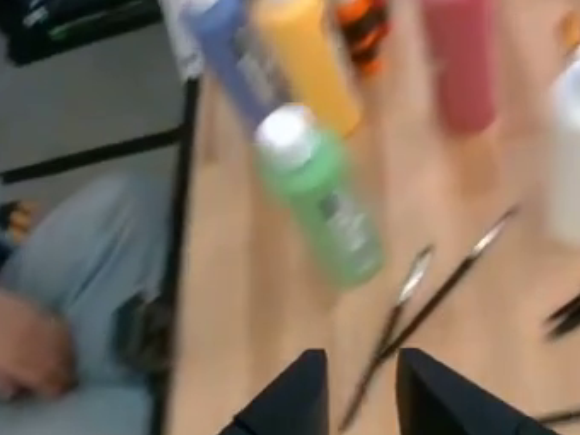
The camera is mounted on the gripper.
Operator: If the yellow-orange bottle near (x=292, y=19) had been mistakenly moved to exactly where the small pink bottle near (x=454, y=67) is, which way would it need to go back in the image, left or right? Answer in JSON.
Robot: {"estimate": "left"}
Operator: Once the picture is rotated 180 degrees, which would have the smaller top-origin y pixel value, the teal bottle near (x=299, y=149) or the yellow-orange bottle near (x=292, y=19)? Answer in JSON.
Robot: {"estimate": "the teal bottle"}
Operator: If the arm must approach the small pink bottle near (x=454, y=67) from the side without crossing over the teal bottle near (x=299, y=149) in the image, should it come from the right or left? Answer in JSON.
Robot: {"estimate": "right"}
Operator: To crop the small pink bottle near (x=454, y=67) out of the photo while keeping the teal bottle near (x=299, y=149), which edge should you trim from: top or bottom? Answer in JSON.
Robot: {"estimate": "top"}
